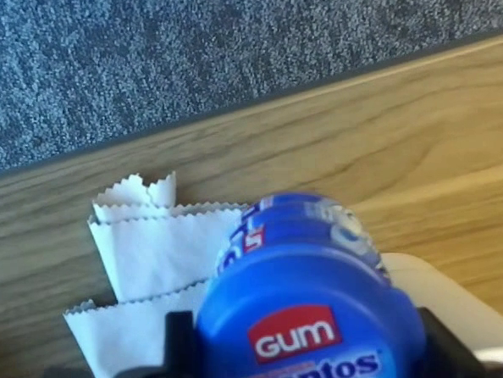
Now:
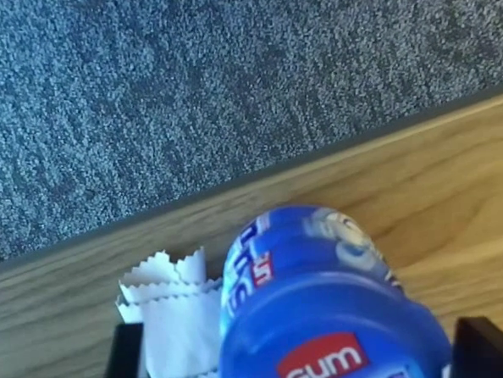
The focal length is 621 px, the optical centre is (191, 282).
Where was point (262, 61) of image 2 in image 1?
[219, 20]
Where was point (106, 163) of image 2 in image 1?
[55, 110]
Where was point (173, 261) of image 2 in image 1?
[145, 184]
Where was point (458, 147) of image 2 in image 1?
[413, 94]
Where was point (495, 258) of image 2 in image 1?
[437, 199]
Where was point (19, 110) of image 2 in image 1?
out of view
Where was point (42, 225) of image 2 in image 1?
out of view
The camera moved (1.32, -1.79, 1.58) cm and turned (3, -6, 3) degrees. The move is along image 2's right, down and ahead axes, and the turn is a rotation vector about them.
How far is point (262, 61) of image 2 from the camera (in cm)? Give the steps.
Same point in image 1: (219, 20)
Lens distortion: small
Corrected for the turn = (219, 20) rotated by (-3, 6, -3) degrees = (271, 53)
Parallax in x = 271 - 262 = 9 px, too small to triangulate
Depth ~ 89.9 cm
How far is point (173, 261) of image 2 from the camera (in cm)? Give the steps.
Same point in image 1: (145, 184)
Lens distortion: small
Corrected for the turn = (145, 184) rotated by (-3, 6, -3) degrees = (206, 218)
Parallax in y = 218 - 261 = -43 px
Pixels from centre = 218 - 282 = -64 px
Depth = (focal length * move down - pixels from centre * move ahead) / parallax = (621 * (-1.79) - (-64) * 1.58) / (-43) = (-1111.59 - (-101.12)) / (-43) = -1010.47 / (-43) = 23.5 cm
